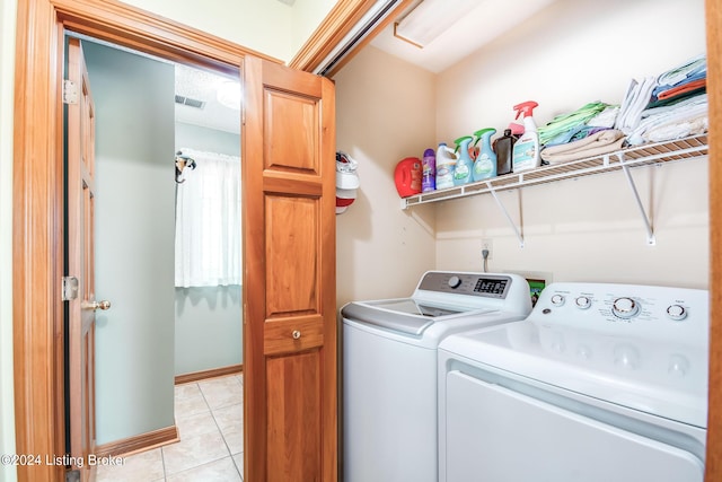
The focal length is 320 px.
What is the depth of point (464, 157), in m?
1.722
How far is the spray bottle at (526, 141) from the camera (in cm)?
145.5
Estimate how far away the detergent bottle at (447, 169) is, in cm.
183.9
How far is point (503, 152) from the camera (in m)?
1.577
